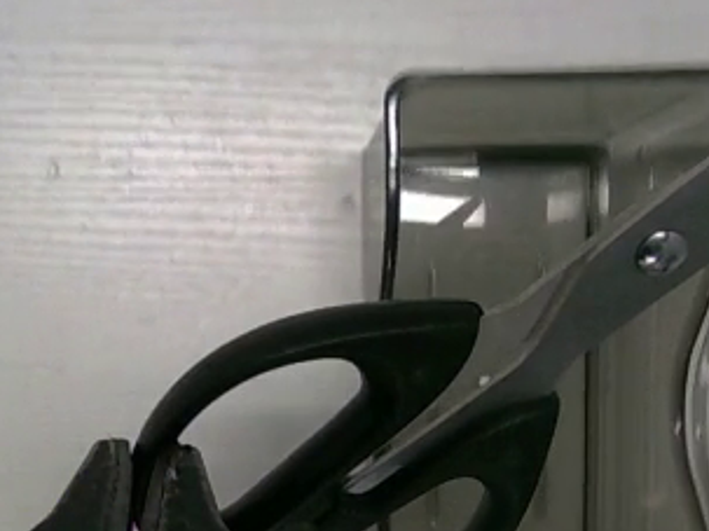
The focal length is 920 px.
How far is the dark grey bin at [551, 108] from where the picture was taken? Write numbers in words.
twenty-five centimetres
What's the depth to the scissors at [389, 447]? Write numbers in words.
sixteen centimetres
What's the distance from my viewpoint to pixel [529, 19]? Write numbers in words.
twenty-nine centimetres
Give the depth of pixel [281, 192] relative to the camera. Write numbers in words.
twenty-eight centimetres
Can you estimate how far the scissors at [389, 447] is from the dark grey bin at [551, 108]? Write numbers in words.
twelve centimetres
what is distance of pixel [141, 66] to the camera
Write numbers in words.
twenty-eight centimetres
